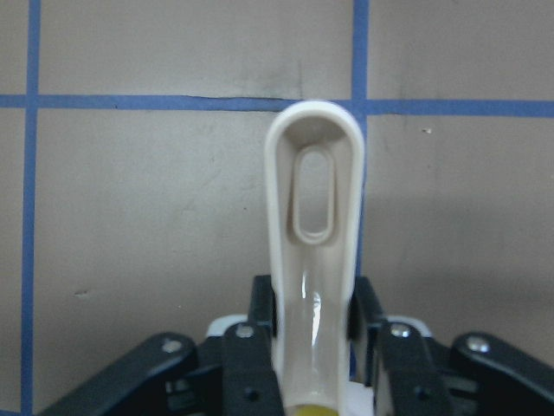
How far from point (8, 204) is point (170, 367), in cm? 28 cm
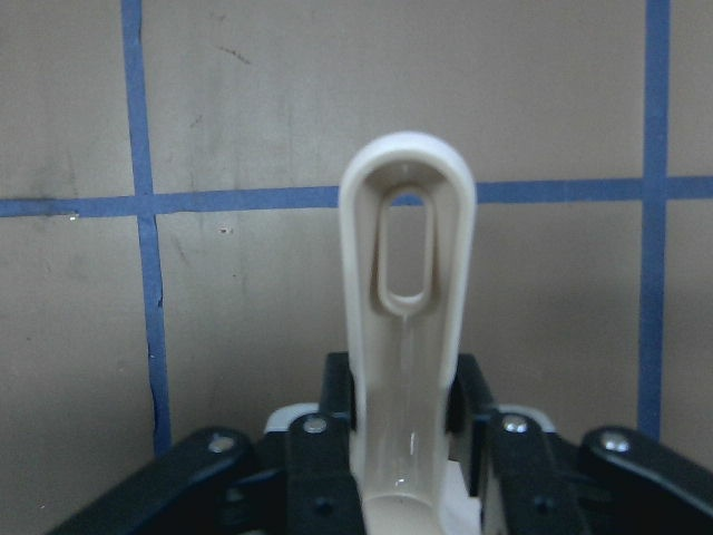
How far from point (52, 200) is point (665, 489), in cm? 29 cm
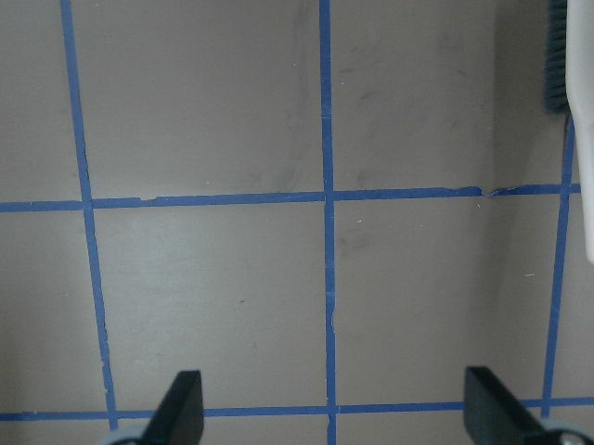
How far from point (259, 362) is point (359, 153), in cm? 25 cm
